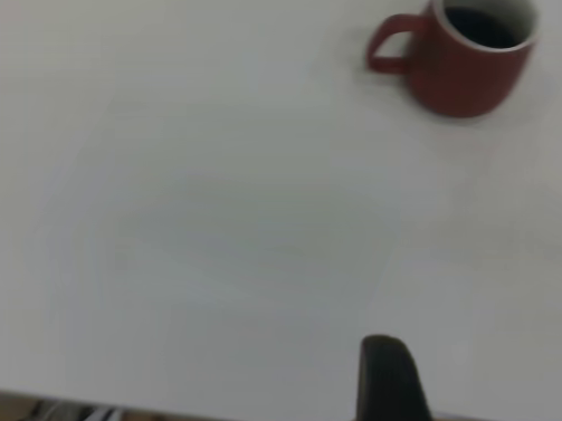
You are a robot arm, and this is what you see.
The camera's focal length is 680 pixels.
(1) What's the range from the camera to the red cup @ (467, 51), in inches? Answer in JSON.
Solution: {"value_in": 19.8}
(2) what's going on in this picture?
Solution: a dark red mug sits near the top right of a mostly empty white table, with a black gripper tip poking in from the bottom.
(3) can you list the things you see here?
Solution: a dark red mug, a white tabletop and a black gripper finger.
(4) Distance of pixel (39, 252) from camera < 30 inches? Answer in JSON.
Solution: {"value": true}
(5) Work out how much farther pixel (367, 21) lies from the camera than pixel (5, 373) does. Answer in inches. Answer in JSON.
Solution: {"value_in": 6.2}
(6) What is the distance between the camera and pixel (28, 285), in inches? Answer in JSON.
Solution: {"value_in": 19.3}
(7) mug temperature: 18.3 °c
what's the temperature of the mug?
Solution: 18.3 °c
